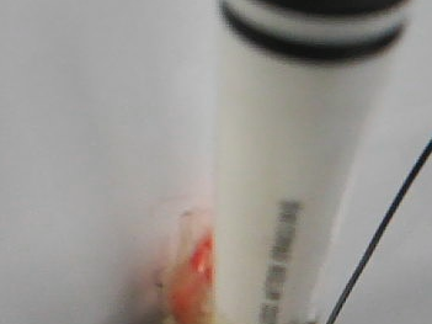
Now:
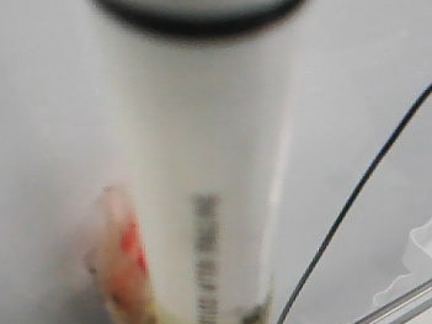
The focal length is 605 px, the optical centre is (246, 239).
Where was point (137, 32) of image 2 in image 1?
moved
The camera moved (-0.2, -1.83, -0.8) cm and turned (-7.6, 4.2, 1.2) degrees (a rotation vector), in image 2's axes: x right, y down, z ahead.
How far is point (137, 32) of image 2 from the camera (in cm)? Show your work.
Same point in image 1: it moved, so can't triangulate
Estimated depth ≈ 7.5 cm
